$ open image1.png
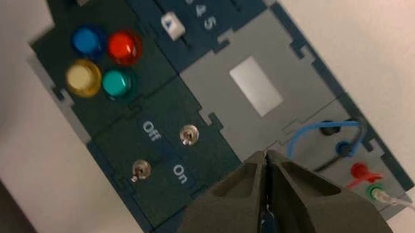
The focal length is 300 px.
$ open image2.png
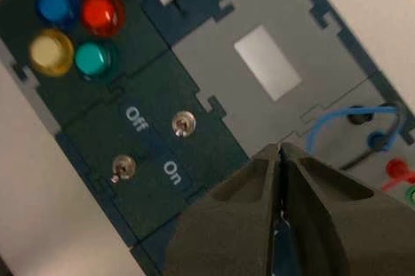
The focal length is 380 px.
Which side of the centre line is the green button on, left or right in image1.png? Left.
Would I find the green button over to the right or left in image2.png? Left.
